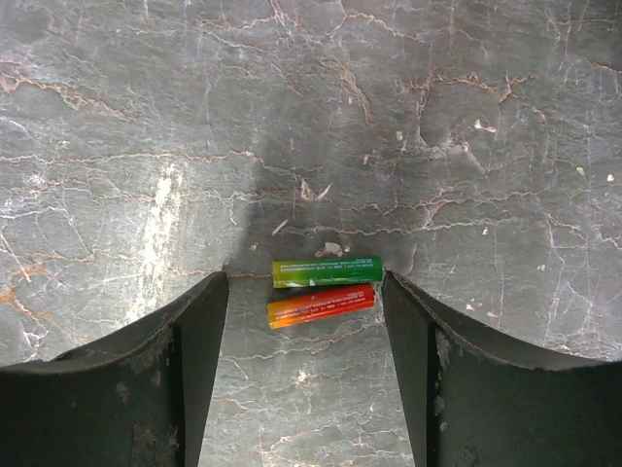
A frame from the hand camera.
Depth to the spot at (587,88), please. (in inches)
Close to 5.8 in.
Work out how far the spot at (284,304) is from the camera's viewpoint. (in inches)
5.9 in from the camera.
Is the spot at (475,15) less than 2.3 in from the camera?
No
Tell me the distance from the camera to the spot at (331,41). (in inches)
It's roughly 5.5 in from the lens.
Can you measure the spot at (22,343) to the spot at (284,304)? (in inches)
I'd say 4.3 in.
